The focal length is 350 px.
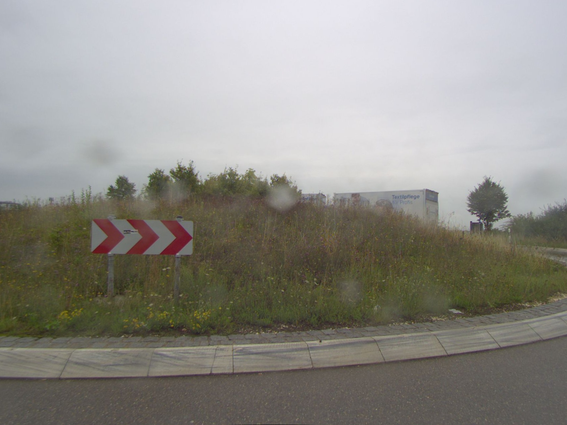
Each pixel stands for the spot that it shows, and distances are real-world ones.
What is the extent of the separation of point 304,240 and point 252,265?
2.29m

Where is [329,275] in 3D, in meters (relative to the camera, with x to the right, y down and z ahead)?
(0.81, 1.09, 6.25)

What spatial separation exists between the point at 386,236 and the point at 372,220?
5.06 feet

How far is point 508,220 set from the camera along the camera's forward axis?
101 ft

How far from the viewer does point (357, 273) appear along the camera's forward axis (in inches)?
254

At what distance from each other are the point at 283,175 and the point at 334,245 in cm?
908

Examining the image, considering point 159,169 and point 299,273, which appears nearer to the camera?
point 299,273

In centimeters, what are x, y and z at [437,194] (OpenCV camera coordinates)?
(1100, -122, 2527)

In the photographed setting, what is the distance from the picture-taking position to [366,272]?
6320 mm

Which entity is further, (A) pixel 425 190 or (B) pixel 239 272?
(A) pixel 425 190

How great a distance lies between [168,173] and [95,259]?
8.24 meters

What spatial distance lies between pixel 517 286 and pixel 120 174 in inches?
1662

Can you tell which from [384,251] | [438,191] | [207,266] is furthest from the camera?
[438,191]

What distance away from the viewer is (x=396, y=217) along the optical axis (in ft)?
38.7

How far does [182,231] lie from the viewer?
5.25 metres

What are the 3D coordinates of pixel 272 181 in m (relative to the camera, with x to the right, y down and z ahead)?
(-0.52, -1.39, 16.06)

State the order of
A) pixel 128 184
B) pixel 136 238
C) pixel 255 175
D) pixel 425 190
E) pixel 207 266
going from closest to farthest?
pixel 136 238 < pixel 207 266 < pixel 255 175 < pixel 425 190 < pixel 128 184

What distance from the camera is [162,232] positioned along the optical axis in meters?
5.21

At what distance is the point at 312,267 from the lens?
6674 mm

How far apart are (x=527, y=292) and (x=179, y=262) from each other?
655 cm

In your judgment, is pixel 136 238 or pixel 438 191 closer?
pixel 136 238

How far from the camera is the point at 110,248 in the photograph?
5129mm

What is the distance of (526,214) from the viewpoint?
3030 centimetres
